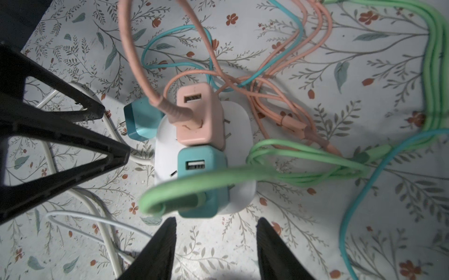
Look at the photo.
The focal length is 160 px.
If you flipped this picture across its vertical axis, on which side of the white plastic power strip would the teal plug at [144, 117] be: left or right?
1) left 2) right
2
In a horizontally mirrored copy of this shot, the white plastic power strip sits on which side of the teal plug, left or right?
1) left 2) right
1
